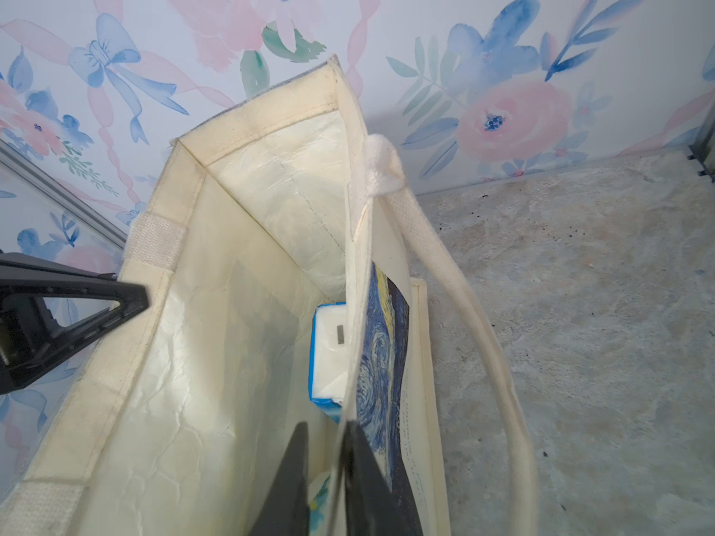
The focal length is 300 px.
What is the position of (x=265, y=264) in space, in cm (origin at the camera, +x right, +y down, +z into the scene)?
(-9.7, -0.3, 30.7)

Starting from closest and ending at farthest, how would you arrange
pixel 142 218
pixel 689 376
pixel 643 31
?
pixel 142 218
pixel 689 376
pixel 643 31

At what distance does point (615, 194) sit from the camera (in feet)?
1.418

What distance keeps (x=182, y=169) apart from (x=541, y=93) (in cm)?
45.9

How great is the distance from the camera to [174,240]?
226mm

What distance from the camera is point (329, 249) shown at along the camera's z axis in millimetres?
357

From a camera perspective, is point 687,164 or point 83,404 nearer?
point 83,404

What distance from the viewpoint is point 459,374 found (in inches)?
14.79

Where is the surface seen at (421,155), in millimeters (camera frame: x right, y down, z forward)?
(104, -177, 515)

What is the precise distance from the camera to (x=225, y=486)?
221mm

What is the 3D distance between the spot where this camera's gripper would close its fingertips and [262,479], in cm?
20.9

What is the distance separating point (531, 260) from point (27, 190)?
104.6cm

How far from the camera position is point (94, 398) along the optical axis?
0.176 meters

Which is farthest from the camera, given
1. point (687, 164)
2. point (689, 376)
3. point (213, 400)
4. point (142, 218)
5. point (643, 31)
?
point (687, 164)

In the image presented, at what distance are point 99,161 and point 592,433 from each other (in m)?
0.921

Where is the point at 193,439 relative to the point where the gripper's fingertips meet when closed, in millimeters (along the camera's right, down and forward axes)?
(-113, 67, 116)

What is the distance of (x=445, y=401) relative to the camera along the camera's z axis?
365mm

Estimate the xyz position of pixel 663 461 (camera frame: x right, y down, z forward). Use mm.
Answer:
(265, 157, 286)

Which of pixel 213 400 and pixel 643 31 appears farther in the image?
pixel 643 31

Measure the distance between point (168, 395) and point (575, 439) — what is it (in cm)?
37.0

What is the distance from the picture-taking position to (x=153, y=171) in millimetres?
616

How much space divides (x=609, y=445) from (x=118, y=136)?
0.853 meters

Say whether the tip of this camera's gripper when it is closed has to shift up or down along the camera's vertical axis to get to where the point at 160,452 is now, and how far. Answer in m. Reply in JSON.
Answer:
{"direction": "down", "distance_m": 0.066}

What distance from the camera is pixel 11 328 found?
6.06 inches

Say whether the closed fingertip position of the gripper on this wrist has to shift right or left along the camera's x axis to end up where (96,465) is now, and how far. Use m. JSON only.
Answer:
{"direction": "left", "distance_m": 0.148}

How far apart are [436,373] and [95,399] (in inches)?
13.33

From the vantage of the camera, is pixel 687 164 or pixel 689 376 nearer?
pixel 689 376
